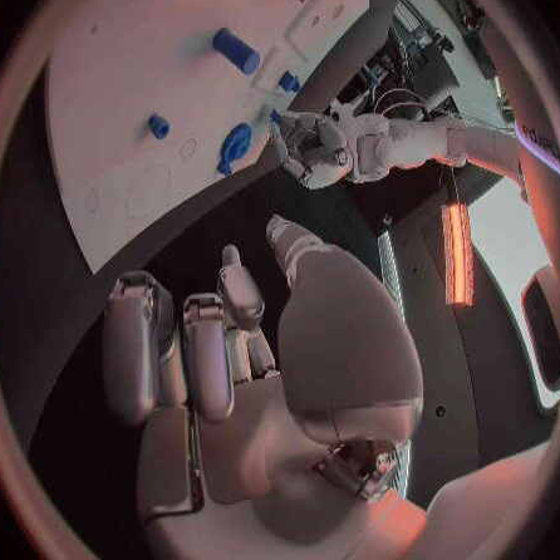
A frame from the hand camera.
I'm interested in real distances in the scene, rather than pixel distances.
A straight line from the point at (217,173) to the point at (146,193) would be 15.1cm long.
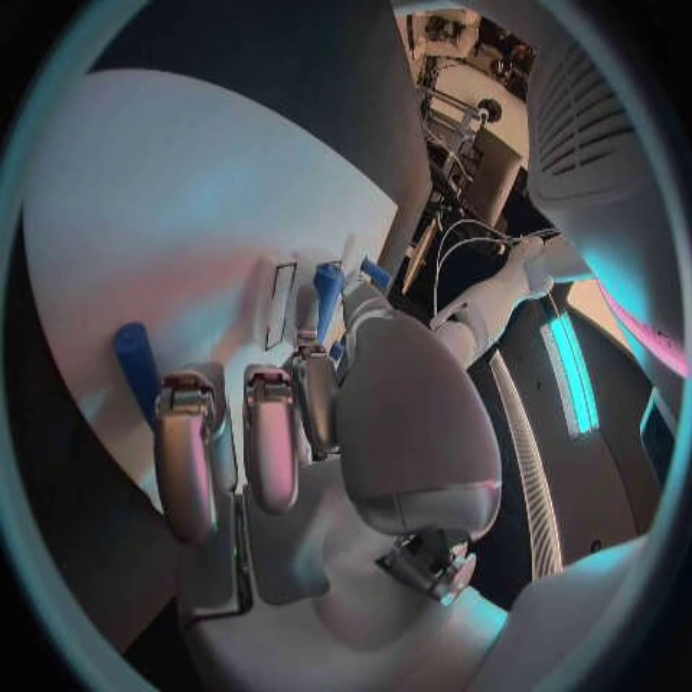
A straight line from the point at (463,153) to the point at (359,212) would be 153.3cm long.
